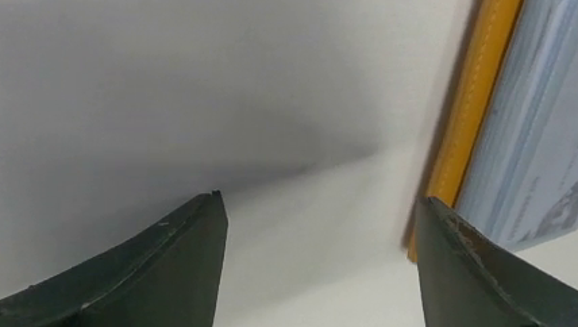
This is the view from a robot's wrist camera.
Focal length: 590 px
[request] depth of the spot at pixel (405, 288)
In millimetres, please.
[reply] 212
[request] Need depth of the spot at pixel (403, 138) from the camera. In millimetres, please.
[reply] 169
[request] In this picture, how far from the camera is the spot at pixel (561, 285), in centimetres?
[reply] 8.6
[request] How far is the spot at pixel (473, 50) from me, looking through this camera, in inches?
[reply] 6.2
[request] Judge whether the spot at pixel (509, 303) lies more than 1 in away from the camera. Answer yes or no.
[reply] yes
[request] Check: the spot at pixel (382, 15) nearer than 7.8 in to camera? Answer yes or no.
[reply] yes
